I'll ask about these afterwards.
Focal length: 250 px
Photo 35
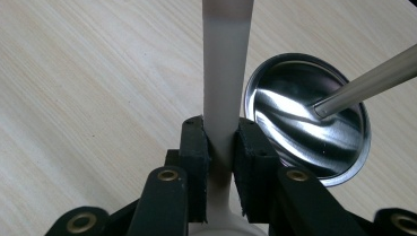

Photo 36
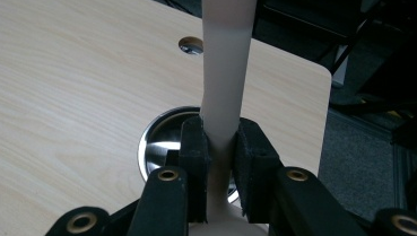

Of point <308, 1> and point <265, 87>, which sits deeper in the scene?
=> point <308, 1>
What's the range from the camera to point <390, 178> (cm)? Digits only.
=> 113.1
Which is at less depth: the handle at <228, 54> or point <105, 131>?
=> handle at <228, 54>
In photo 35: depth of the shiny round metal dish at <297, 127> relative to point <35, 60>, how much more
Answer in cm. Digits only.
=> 4.2
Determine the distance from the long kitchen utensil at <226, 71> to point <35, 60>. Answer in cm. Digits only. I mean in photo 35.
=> 21.4
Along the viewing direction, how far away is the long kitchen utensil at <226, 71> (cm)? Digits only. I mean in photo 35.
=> 7.6
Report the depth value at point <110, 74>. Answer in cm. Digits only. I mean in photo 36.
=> 36.8
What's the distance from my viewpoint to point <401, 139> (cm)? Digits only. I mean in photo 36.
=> 123.4
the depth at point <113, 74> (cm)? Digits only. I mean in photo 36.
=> 36.9
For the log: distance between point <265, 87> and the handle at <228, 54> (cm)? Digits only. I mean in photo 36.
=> 35.1
